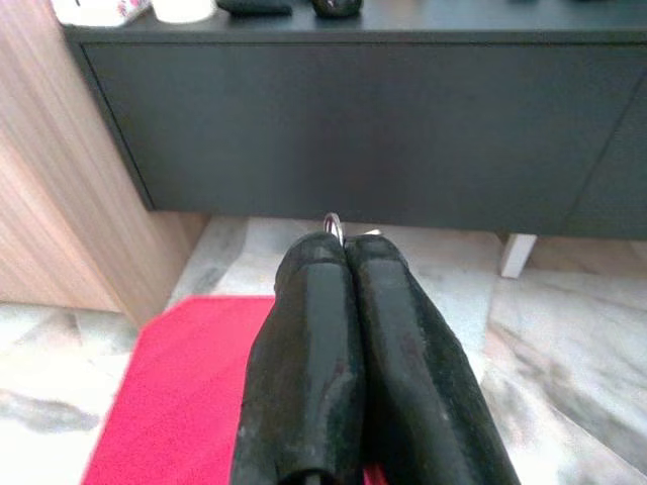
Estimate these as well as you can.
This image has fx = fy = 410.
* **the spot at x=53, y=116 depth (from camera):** 579 mm
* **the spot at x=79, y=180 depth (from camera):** 634 mm
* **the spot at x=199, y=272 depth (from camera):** 975 mm
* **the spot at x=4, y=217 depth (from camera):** 619 mm
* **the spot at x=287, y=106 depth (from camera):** 601 mm
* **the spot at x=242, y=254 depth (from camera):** 1014 mm
